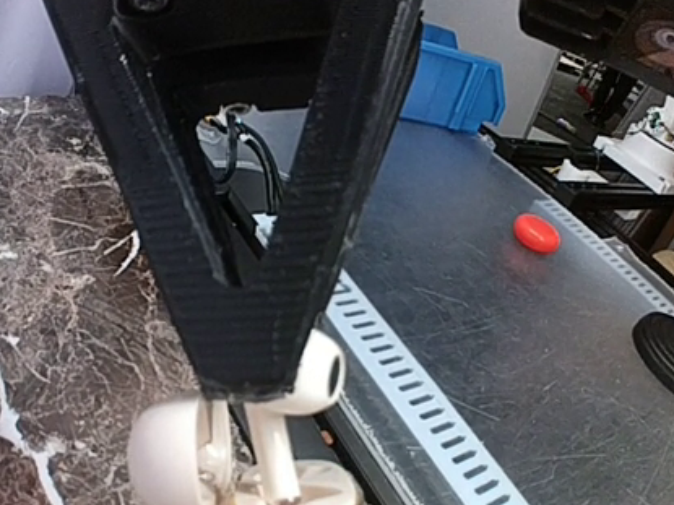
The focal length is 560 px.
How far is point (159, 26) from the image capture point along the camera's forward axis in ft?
0.284

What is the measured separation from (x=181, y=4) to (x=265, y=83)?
0.027 metres

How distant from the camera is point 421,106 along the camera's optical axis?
72.2 centimetres

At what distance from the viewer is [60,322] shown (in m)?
0.285

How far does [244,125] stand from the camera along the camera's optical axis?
0.526 meters

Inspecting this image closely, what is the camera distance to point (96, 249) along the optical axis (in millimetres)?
346

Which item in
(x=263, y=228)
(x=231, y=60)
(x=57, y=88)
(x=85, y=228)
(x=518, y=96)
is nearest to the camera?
(x=231, y=60)

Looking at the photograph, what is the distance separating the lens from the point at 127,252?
352 millimetres

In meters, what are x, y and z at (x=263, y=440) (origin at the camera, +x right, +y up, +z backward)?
(-0.011, -0.028, -0.080)

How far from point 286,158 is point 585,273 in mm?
316

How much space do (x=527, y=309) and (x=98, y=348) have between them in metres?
0.321

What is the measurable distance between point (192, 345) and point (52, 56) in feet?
2.034

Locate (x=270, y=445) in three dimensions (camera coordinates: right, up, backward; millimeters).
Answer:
(-10, -29, -80)

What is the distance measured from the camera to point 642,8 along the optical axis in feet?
0.297

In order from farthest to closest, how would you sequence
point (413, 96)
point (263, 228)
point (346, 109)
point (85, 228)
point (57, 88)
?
point (413, 96)
point (57, 88)
point (263, 228)
point (85, 228)
point (346, 109)

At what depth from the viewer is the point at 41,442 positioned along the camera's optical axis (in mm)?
222

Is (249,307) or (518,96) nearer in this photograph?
(249,307)

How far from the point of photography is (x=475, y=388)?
33.8 centimetres

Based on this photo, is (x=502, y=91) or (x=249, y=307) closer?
(x=249, y=307)

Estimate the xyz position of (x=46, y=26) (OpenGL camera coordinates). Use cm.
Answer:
(-32.5, 26.2, -54.0)

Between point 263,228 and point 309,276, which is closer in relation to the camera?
point 309,276

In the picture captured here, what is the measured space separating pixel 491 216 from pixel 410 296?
0.658 feet

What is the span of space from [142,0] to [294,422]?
239 mm
